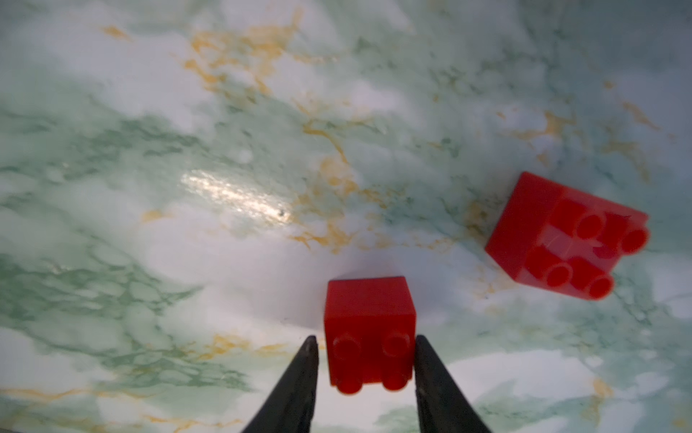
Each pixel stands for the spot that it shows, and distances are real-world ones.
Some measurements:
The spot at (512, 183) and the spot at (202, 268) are 0.121 metres apart.
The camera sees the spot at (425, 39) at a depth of 0.072 metres.
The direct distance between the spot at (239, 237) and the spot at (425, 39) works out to 0.087 metres.
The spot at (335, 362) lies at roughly 0.083 metres from the camera.
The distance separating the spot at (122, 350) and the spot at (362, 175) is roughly 0.125 metres.
